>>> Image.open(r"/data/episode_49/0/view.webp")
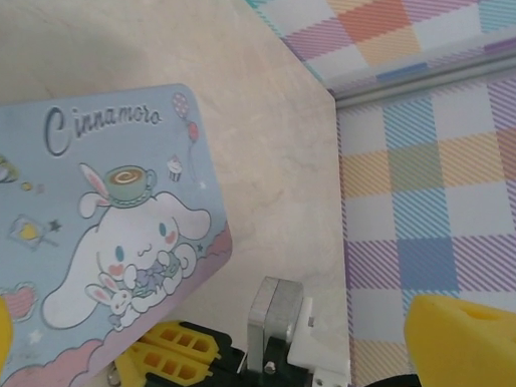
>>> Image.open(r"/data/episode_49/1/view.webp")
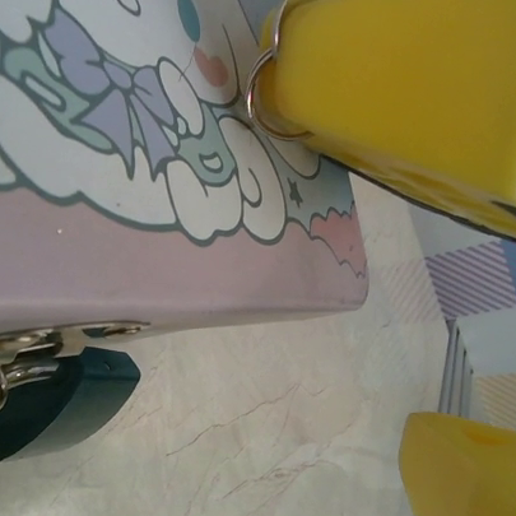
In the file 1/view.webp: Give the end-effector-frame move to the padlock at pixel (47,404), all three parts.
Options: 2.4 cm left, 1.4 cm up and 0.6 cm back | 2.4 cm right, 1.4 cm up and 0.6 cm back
2.4 cm left, 1.4 cm up and 0.6 cm back

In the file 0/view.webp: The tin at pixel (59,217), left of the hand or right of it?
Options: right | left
left

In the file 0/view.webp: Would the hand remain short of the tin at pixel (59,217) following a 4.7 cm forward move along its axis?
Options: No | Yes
Yes

